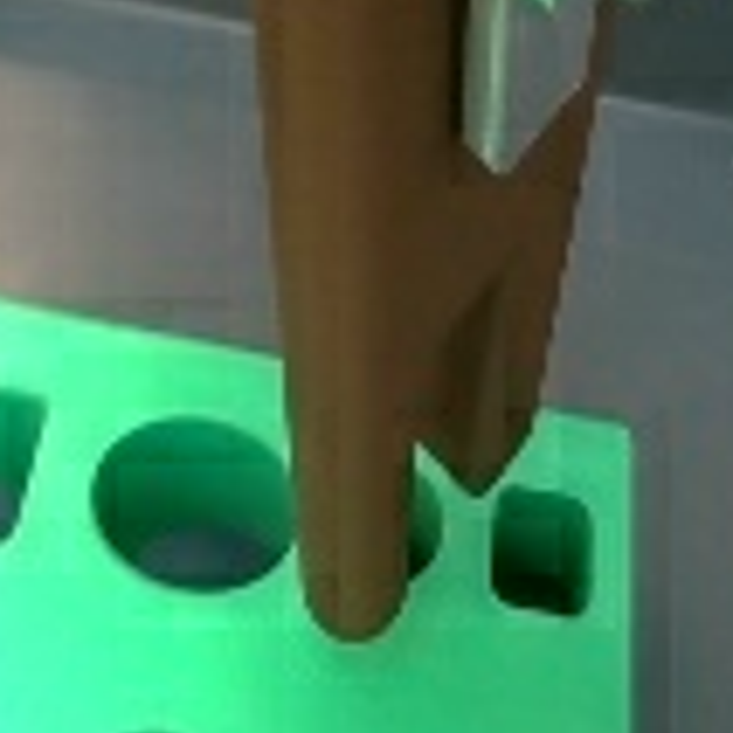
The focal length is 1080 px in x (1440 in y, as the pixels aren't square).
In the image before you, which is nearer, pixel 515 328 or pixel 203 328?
pixel 515 328

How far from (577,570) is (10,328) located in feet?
0.552

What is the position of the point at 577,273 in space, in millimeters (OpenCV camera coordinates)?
(76, -26, 389)

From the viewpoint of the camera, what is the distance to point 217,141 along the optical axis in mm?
406

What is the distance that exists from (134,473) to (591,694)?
133 millimetres

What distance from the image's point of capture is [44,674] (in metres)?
0.270

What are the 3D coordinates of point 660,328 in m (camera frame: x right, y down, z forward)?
(0.104, -0.011, 0.381)

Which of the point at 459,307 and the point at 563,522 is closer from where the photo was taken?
the point at 459,307

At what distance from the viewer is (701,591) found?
1.120ft

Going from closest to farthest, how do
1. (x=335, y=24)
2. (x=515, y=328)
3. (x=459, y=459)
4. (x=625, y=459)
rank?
(x=335, y=24), (x=515, y=328), (x=459, y=459), (x=625, y=459)

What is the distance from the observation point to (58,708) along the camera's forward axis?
0.267m

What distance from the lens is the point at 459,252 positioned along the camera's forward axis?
0.524ft

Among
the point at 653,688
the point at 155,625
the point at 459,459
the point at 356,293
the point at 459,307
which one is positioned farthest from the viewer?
the point at 653,688

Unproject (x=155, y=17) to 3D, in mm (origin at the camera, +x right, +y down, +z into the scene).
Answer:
(-86, -107, 431)

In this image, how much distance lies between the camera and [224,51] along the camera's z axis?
0.425 meters

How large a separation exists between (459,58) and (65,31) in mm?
332

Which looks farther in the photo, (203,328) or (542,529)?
(203,328)

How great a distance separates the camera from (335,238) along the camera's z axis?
13.9cm

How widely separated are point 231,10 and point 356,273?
306 millimetres

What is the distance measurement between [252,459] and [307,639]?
0.154 ft

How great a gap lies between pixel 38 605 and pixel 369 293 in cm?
16.2

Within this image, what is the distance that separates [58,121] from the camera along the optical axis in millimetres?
406

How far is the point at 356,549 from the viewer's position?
0.199 metres
